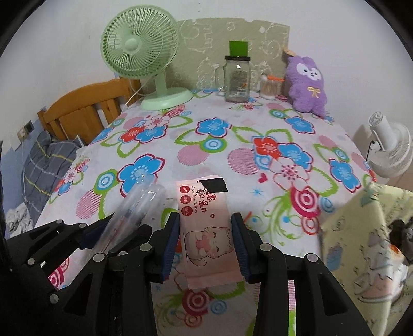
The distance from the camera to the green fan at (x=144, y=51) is 26.7 cm.
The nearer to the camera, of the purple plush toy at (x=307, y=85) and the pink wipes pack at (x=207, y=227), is the pink wipes pack.
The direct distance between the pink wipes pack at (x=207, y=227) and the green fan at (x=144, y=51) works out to 39.1 cm.
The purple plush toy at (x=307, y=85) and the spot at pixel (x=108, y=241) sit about 55.2 cm from each other.
